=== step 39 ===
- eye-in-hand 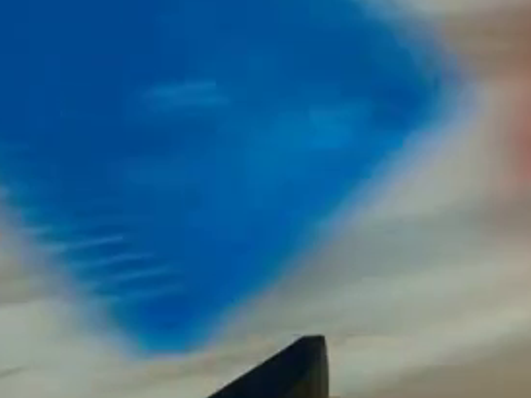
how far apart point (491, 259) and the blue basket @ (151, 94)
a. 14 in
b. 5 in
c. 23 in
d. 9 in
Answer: b
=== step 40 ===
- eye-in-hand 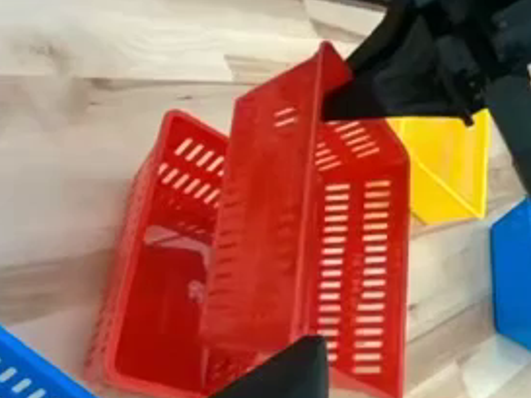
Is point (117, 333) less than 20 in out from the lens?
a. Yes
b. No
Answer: a
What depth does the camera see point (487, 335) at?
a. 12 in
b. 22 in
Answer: b
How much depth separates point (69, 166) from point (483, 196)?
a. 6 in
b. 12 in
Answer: a
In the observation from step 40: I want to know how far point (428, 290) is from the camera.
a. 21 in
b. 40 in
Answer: a
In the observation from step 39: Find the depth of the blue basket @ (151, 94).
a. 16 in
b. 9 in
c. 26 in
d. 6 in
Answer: b
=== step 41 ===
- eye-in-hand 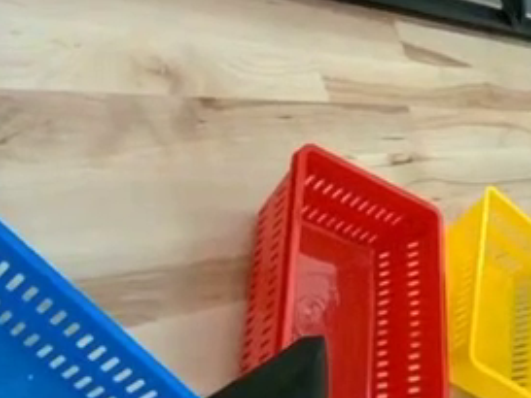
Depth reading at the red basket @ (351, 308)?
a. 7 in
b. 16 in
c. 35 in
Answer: b
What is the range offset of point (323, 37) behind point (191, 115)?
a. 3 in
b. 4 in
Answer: b
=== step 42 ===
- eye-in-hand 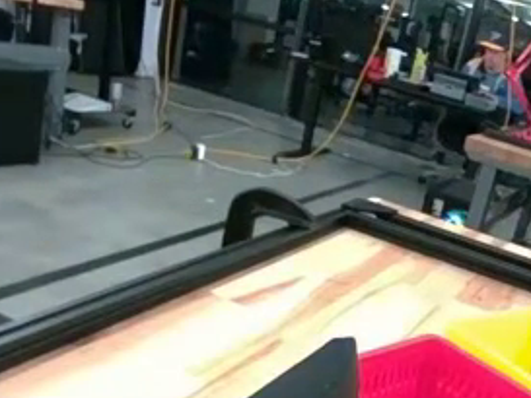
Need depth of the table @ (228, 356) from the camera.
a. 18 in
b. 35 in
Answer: a
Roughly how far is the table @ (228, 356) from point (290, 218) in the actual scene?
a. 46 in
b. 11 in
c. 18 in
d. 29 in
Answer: b
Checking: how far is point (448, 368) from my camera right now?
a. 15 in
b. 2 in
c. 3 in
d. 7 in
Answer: a
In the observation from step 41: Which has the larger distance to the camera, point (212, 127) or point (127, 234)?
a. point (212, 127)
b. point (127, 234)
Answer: a
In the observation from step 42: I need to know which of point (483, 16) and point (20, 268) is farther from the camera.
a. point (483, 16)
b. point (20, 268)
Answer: a
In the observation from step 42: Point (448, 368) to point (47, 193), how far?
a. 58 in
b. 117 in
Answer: b
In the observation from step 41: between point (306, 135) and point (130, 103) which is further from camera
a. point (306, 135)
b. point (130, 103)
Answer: a
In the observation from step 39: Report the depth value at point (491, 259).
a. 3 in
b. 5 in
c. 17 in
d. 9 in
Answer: d
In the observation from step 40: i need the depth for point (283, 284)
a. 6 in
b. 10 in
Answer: b
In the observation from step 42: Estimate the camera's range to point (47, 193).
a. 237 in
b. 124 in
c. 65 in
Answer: b
